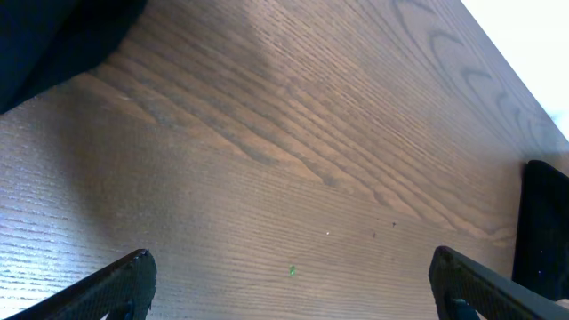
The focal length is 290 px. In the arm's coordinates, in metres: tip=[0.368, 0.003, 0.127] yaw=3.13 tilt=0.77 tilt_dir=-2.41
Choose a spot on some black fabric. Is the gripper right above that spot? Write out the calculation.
Black fabric: at (42, 52)
Where the gripper would land: (173, 210)
Error right in the picture ~ -0.072 m
Error up in the picture ~ 0.082 m
Picture right, in the arm's axes = (cos(yaw), sin(yaw)) = (cos(3.13), sin(3.13)) = (-1.000, 0.012)
Picture up, in the arm's axes = (-sin(yaw), cos(yaw)) = (-0.012, -1.000)
Move = error right * picture right + error up * picture up = -0.072 * (-1.000, 0.012) + 0.082 * (-0.012, -1.000) = (0.071, -0.083) m
Target = tip + move = (0.368, 0.003) + (0.071, -0.083) = (0.439, -0.080) m
Length of the move = sqrt(0.071**2 + (-0.083)**2) = 0.109 m
Lined up (within 0.02 m)? 0.109 >= 0.02, so no
